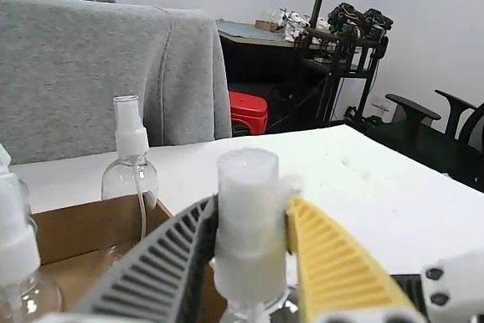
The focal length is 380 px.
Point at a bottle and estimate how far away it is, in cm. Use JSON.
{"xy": [130, 176], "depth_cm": 31.3}
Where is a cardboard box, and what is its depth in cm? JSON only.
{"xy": [74, 233], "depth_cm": 32.5}
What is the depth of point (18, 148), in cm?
45.4
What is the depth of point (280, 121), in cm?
233.1
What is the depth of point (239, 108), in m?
1.785
